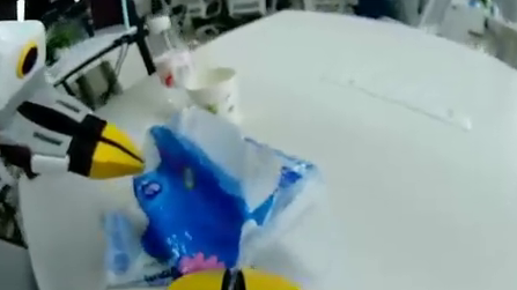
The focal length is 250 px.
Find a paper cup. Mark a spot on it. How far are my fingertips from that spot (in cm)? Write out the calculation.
Where the fingertips would meet: at (248, 261), depth ~ 12.8 cm
Paper cup: at (213, 98), depth ~ 32.2 cm
Ahead = object depth - fingertip depth = 32.2 - 12.8 = 19.4 cm
Right of the fingertips ~ -3.1 cm
Down from the fingertips ~ -13.9 cm
Distance = sqrt(ahead**2 + right**2 + down**2) = sqrt(19.4**2 + (-3.1)**2 + (-13.9)**2) = 24.1 cm
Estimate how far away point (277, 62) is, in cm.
51.2
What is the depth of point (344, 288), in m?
0.175
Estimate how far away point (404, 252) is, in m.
0.177
